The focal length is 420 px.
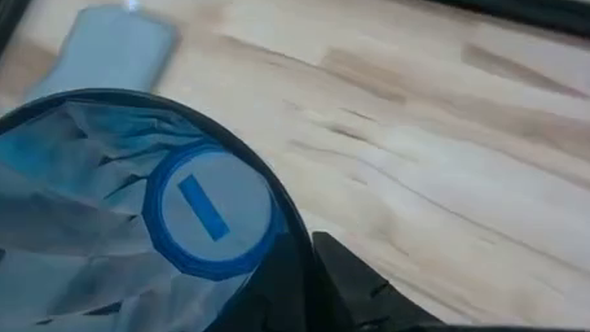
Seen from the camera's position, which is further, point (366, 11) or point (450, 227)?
point (366, 11)

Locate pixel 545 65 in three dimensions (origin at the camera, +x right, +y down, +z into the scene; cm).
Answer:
(20.5, -8.3, 36.8)

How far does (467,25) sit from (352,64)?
0.343 ft

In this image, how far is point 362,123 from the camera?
0.395 metres

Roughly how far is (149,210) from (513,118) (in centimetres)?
33.7

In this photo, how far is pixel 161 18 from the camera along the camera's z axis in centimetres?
48.8

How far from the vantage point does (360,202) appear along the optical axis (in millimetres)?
378

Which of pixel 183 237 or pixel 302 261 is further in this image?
pixel 183 237

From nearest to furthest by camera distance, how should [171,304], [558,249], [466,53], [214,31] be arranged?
[171,304] < [558,249] < [466,53] < [214,31]

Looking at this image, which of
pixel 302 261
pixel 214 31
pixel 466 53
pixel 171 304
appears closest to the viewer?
pixel 302 261

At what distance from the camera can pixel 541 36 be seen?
0.375 meters

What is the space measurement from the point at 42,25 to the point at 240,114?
337mm

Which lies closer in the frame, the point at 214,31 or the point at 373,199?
the point at 373,199

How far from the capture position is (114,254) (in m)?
0.113

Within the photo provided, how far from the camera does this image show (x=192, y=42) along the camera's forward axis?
46.8 cm

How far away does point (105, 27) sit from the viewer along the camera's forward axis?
49.1 cm

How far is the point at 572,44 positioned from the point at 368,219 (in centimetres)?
21.9

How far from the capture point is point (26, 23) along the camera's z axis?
1.802ft

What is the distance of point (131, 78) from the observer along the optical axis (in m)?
0.459

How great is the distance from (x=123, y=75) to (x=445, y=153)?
13.68 inches

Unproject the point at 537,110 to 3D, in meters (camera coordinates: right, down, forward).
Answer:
(0.196, -0.044, 0.361)

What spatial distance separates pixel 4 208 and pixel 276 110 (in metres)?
0.325

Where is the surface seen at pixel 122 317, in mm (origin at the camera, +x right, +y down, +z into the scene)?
(-46, 41, 108)
